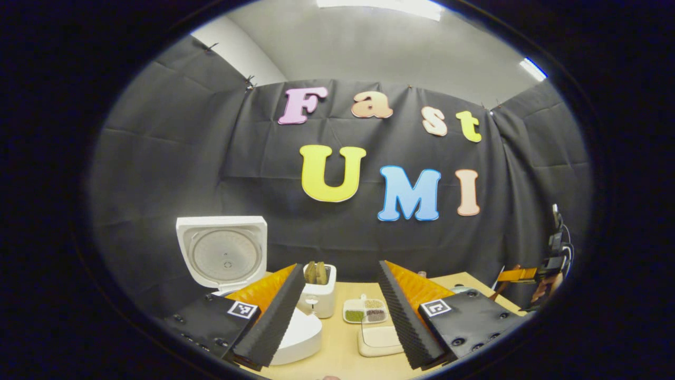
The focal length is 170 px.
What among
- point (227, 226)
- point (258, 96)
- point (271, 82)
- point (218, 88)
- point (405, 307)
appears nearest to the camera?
point (405, 307)

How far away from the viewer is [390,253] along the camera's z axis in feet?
2.80

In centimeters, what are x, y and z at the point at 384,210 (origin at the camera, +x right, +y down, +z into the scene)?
(24.2, 10.9, 86.6)

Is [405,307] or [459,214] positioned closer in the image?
[405,307]

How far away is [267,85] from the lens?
94.1 centimetres

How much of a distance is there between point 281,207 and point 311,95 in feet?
2.72

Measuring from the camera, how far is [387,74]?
5.790 ft

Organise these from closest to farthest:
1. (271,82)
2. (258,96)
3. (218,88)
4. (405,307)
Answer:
(405,307) → (218,88) → (258,96) → (271,82)

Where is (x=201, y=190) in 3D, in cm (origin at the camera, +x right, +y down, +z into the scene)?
(-77.7, -1.2, 71.9)

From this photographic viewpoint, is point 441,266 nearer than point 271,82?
Yes

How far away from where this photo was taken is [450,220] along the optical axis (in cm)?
83.4

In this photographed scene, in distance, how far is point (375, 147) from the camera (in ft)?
2.92

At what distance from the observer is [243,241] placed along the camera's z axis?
409 millimetres

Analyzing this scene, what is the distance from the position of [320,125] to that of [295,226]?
2.179 ft

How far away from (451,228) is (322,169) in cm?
86.1

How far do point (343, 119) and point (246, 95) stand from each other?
827mm

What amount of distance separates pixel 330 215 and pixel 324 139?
1.585ft

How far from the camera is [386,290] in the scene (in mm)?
111

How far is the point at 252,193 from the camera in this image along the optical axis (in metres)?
0.91

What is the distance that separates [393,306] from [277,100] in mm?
1251

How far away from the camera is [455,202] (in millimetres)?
833

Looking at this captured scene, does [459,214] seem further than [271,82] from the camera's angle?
No

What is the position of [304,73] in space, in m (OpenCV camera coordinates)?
(-0.534, -2.117, 1.971)
